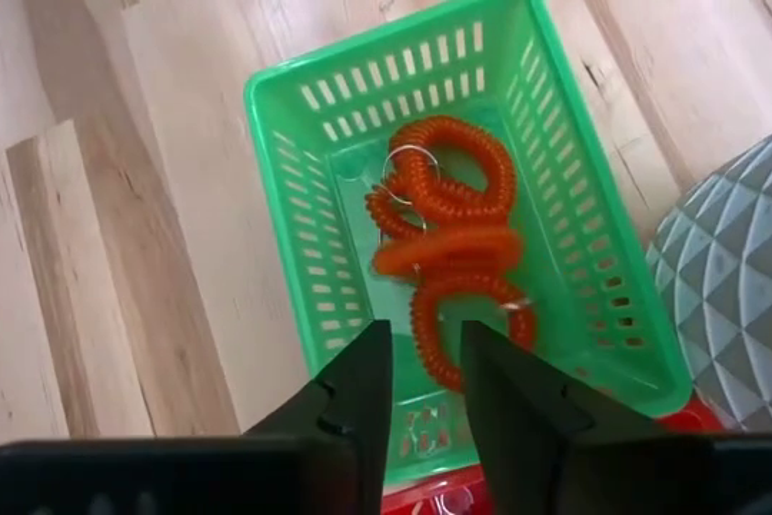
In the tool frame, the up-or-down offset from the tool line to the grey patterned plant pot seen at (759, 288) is 0.012 metres up.
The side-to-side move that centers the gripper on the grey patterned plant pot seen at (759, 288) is 0.077 metres to the right.
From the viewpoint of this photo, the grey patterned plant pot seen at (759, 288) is 0.107 metres away.
